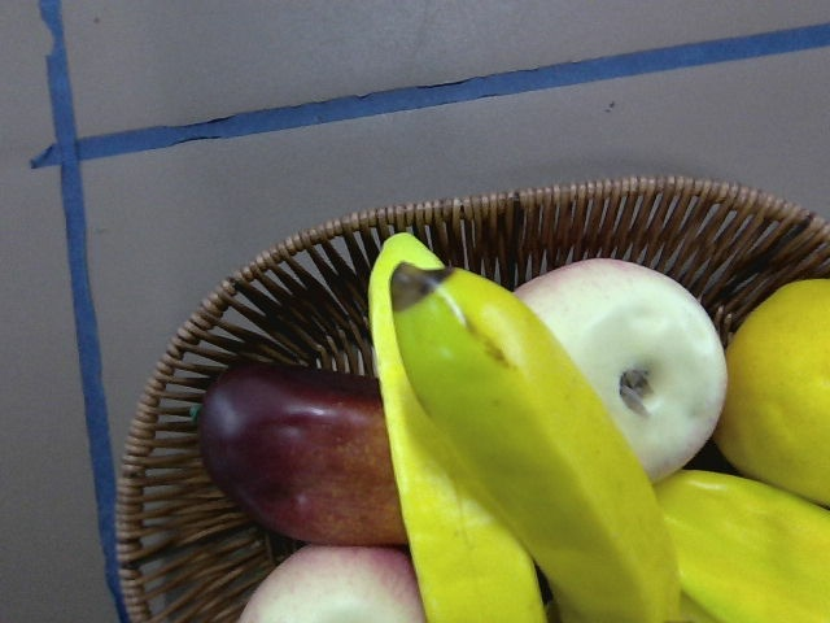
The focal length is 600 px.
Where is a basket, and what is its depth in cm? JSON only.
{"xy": [730, 240], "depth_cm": 22.9}
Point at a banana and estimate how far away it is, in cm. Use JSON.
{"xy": [520, 415], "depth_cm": 14.2}
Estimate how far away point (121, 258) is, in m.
0.27
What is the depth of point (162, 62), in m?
0.27
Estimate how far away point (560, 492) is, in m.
0.15
